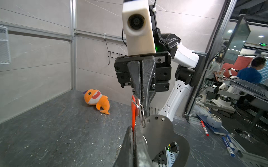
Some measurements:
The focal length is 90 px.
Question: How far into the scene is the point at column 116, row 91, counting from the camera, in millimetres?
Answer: 838 mm

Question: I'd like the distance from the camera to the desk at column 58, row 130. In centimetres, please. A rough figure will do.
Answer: 46 cm

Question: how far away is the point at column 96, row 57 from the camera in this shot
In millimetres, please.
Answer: 791 mm

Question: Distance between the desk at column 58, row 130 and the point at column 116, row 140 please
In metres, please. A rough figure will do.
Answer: 0.29 m

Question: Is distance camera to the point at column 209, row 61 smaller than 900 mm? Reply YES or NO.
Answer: YES

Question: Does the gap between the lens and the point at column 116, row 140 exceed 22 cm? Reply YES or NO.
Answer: YES

